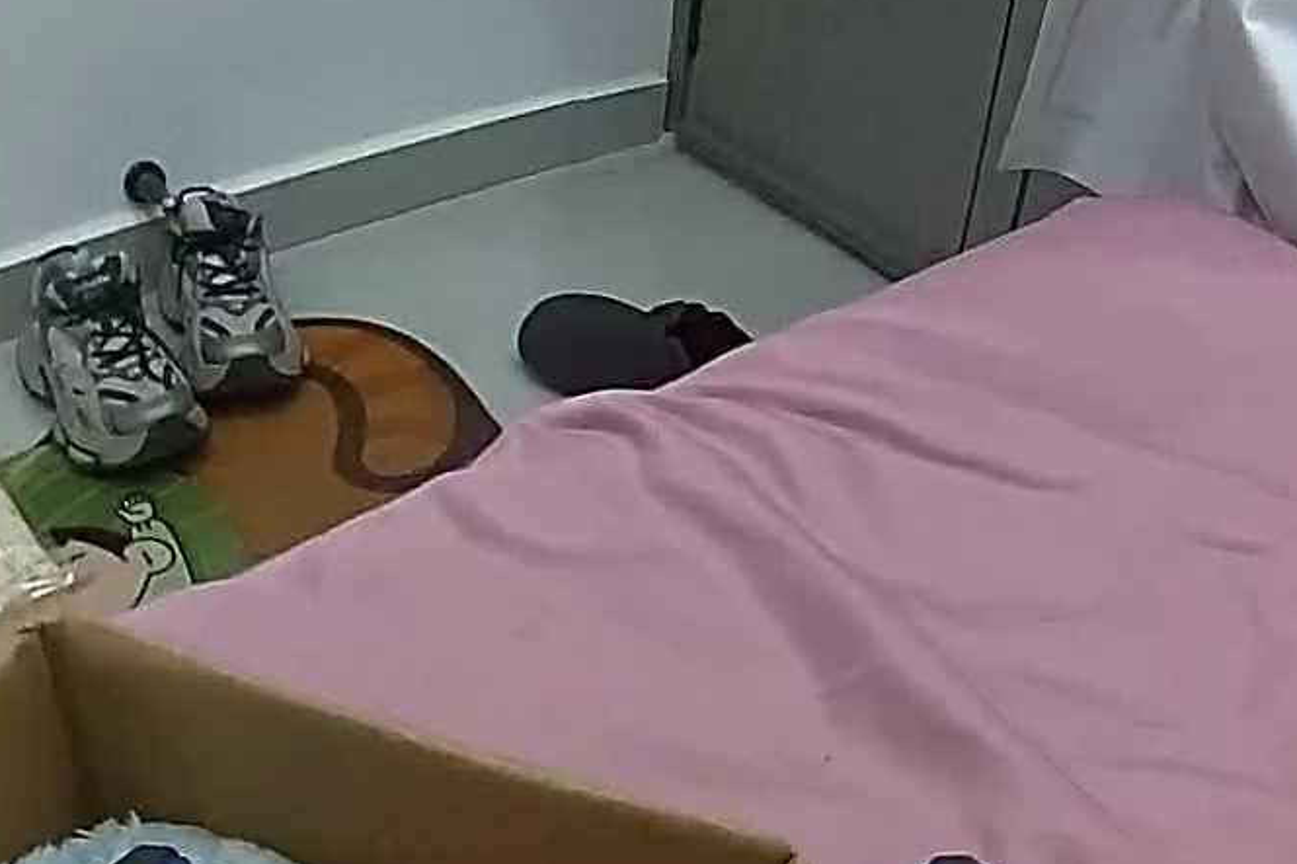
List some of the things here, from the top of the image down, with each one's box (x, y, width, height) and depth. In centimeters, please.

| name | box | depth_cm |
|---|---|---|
| gray sneaker | [160, 187, 144, 213] | 118.8 |
| gray sneaker | [18, 248, 189, 222] | 111.6 |
| black slipper | [517, 293, 234, 103] | 126.0 |

